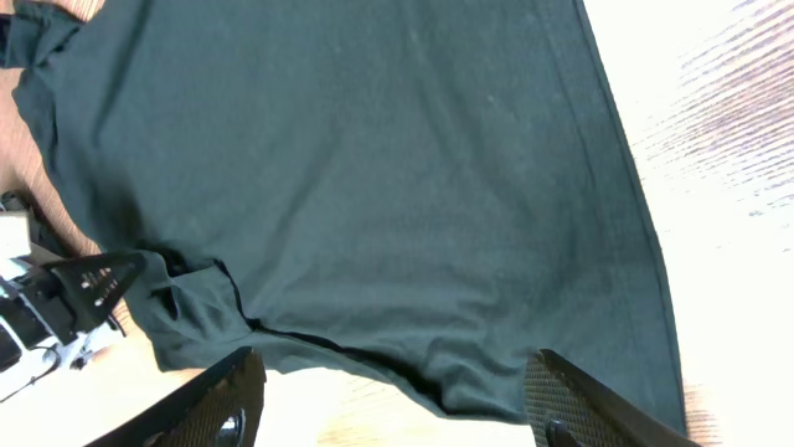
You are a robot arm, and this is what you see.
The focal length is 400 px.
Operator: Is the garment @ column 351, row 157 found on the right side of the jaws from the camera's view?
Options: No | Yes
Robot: No
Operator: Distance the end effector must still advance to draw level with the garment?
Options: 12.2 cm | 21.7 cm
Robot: 21.7 cm
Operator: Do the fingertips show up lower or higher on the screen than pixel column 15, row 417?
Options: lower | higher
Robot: higher
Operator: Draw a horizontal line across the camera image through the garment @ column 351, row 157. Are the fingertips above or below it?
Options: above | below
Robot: below
